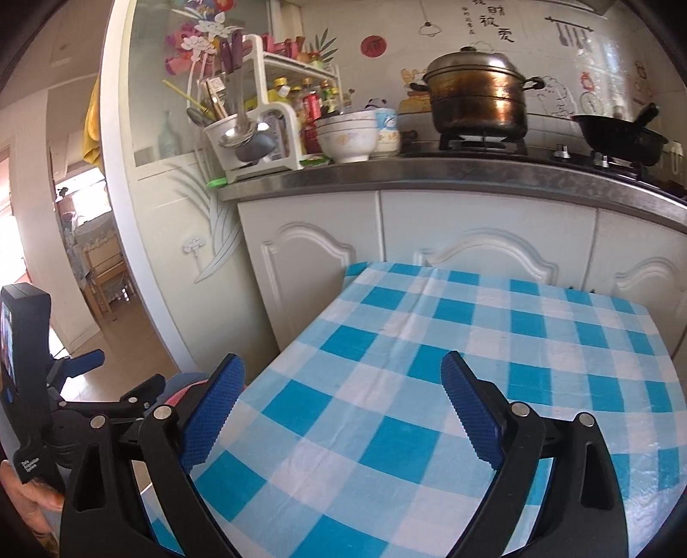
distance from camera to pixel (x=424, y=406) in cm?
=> Estimated at 22.8 centimeters.
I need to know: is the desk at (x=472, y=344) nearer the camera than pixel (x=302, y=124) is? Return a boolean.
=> true
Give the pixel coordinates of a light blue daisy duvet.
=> I can't find the light blue daisy duvet in this picture.
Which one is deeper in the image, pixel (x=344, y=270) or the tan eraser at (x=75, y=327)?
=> I can't find the tan eraser in this picture.
